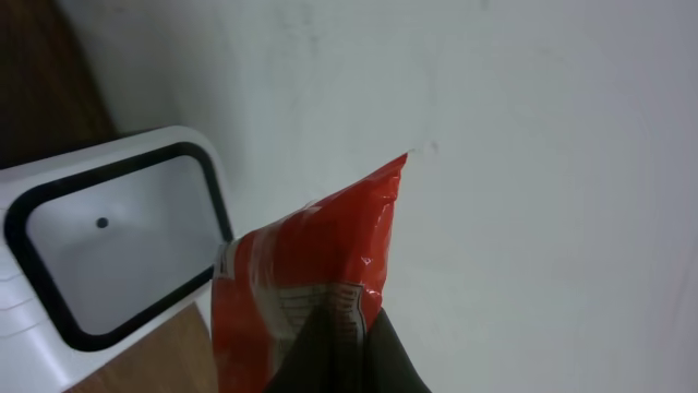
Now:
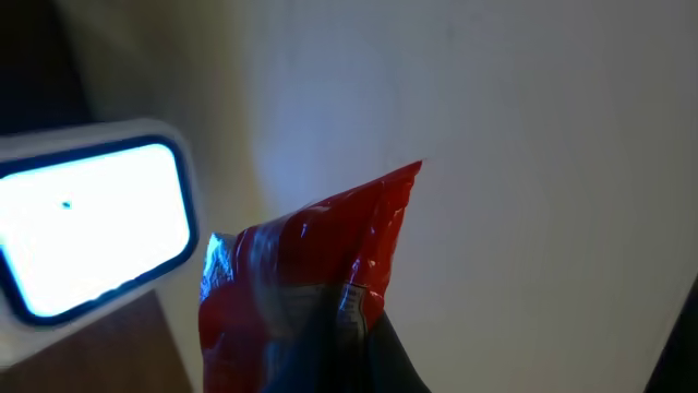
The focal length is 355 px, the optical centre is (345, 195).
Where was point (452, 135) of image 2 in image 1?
[486, 111]
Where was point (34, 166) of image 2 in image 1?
[67, 189]
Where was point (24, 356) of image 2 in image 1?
[83, 376]
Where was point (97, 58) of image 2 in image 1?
[113, 72]
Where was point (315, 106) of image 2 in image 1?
[338, 96]
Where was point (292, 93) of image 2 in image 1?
[313, 85]
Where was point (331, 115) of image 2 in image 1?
[354, 103]
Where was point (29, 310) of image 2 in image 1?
[82, 330]
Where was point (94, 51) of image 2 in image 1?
[109, 65]
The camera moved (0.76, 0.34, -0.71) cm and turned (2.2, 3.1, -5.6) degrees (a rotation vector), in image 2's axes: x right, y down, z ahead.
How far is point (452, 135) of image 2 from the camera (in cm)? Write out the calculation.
In image 1: (486, 111)
Lens distortion: small
Without the rotation = (486, 111) rotated by (-2.2, -3.1, 5.6) degrees = (470, 140)
Shift in x = 470 - 452 = 18 px
Pixels from centre = 470 - 345 = 125 px
Depth = (focal length * move right - pixels from centre * move ahead) / shift = (355 * 0.76 - 125 * (-0.71)) / 18 = (269.8 - (-88.75)) / 18 = 358.55 / 18 = 19.9 cm
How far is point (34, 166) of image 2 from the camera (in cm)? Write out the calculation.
In image 1: (67, 189)
Lens distortion: small
Without the rotation = (67, 189) rotated by (-2.2, -3.1, 5.6) degrees = (36, 173)
Shift in y = 173 - 166 = 7 px, too small to triangulate
Estimated depth ≈ 13.6 cm
